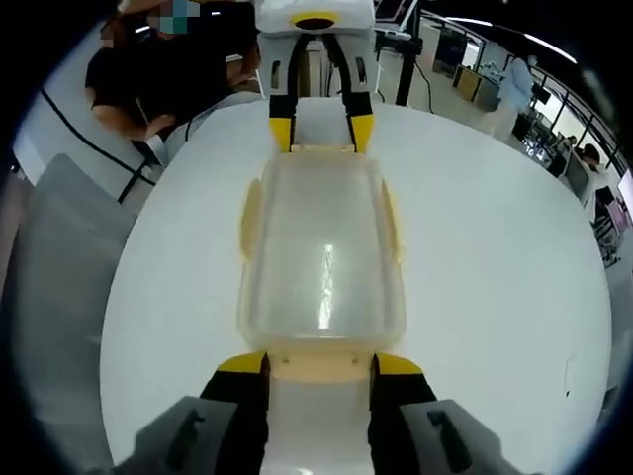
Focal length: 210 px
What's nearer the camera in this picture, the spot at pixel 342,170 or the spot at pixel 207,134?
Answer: The spot at pixel 342,170
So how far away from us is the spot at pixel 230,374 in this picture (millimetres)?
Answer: 79 millimeters
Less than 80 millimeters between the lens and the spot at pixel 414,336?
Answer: No
